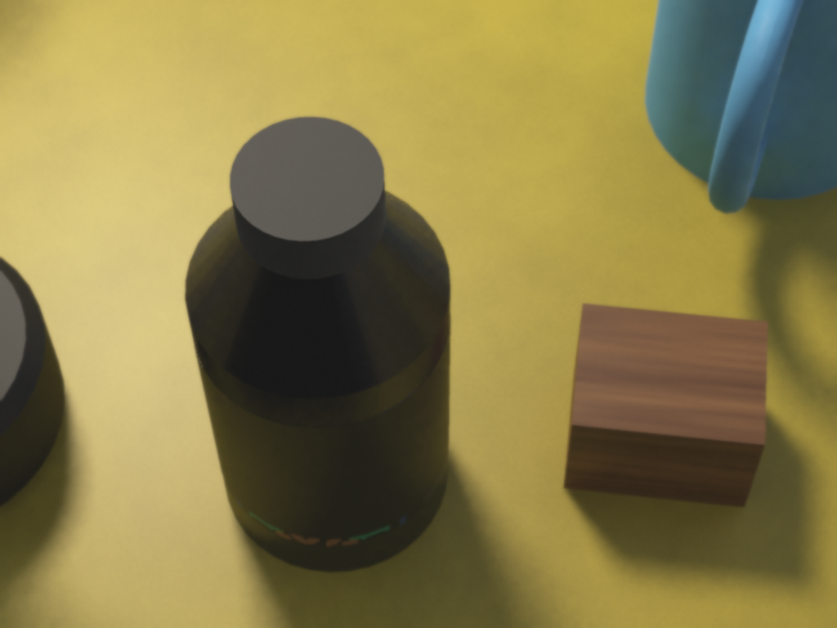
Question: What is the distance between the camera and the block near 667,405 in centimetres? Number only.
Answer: 41.9

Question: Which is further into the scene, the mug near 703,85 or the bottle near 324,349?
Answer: mug

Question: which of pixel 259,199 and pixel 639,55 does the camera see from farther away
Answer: pixel 639,55

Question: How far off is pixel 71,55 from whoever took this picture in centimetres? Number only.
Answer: 52.1

